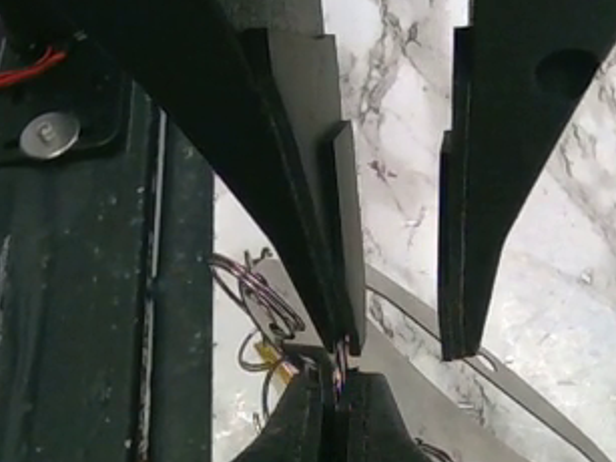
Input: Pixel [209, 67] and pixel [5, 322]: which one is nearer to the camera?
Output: pixel [209, 67]
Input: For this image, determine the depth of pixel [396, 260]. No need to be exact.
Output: 322 mm
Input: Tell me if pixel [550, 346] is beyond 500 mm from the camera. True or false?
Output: false
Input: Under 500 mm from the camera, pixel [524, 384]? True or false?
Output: true
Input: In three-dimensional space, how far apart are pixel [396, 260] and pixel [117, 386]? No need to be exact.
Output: 122 mm
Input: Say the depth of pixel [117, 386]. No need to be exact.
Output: 316 mm
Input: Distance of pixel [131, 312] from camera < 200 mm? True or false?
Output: false
